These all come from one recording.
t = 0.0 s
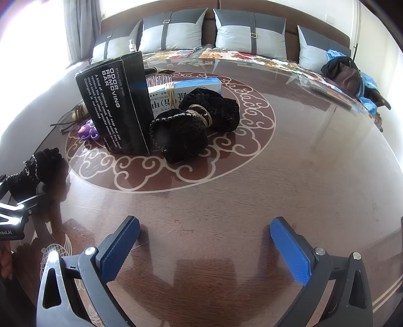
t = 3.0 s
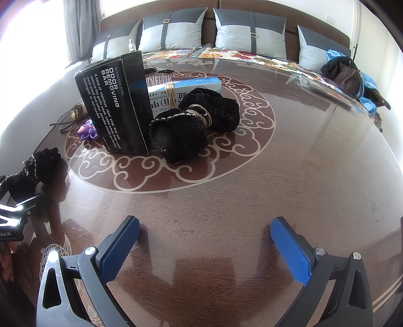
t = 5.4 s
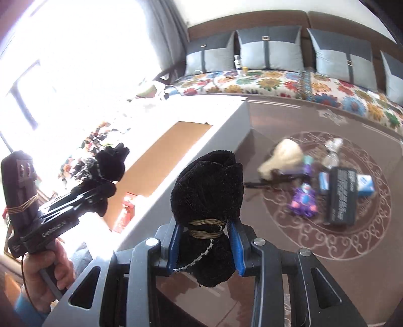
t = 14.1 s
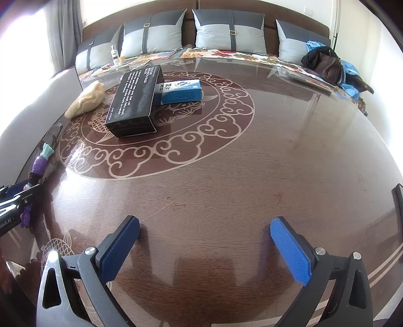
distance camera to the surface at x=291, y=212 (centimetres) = 11.7
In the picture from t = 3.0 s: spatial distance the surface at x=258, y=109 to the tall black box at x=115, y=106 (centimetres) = 19.4
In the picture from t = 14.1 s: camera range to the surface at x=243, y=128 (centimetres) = 18.2
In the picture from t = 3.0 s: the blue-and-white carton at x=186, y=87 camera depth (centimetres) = 16.7
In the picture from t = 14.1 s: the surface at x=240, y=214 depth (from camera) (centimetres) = 11.8
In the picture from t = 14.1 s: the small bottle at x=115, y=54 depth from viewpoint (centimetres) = 73.1
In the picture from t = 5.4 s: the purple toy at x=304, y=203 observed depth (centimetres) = 23.1
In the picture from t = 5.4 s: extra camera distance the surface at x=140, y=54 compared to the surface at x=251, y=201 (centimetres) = 100.2
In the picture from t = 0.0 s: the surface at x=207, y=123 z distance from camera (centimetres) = 14.6
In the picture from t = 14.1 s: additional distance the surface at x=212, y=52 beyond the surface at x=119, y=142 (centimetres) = 63.4
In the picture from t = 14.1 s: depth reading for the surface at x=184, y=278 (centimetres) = 8.9
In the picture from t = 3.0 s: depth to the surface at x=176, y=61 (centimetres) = 40.1
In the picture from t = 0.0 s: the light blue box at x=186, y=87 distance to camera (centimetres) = 16.7
